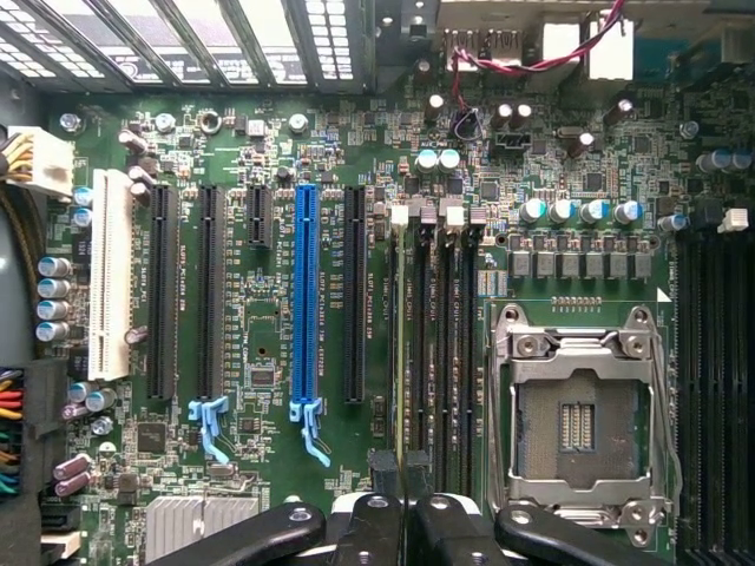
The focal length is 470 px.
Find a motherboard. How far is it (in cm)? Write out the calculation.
Location: (304, 285)
Opposite edges: (41, 324), (676, 318)
Size in the image = sqrt((676 - 41)^2 + (324 - 318)^2) = 635 px
Actual size: about 27.2 cm
Distance = focal length * actual size / size in the image = 470 * 27.2 / 635 = 20.1 cm
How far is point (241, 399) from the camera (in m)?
0.201
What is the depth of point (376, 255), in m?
0.202
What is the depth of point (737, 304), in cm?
20.0
